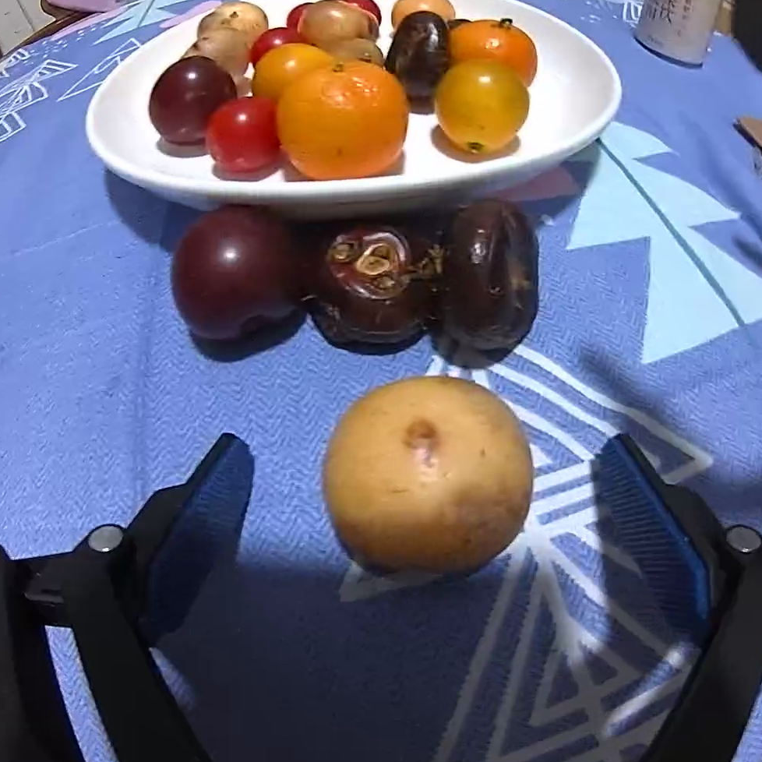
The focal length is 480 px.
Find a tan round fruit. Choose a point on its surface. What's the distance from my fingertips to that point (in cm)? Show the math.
Where the fingertips would meet: pixel (423, 438), depth ≈ 13.1 cm
Tan round fruit: pixel (429, 473), depth ≈ 8.4 cm
Ahead = object depth − fingertip depth = 8.4 − 13.1 = -4.7 cm
Right of the fingertips ≈ 0.1 cm
Down from the fingertips ≈ -0.6 cm
Distance = √(ahead² + right² + down²) = √((-4.7)² + 0.1² + (-0.6)²) = 4.7 cm
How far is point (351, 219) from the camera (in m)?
0.140
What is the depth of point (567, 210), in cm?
18.3
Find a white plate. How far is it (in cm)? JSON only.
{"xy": [576, 93], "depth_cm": 20.9}
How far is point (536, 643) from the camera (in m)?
0.090
